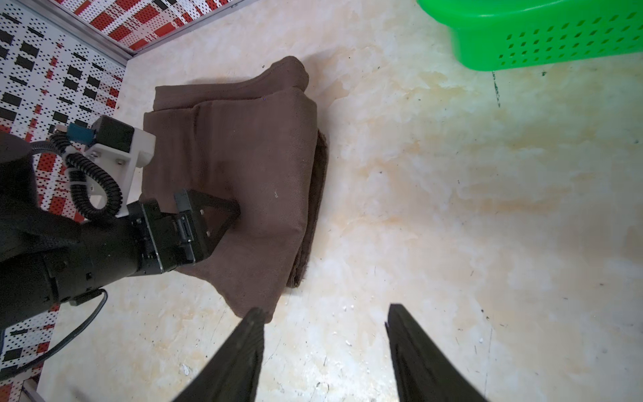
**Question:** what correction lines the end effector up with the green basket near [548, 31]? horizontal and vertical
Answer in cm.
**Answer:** Right: 15.7 centimeters; up: 11.6 centimeters.

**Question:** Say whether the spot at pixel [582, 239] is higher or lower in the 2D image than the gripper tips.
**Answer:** Higher.

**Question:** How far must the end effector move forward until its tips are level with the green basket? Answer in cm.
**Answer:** About 12.8 centimeters.

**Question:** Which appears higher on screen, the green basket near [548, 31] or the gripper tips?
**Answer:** The green basket near [548, 31].

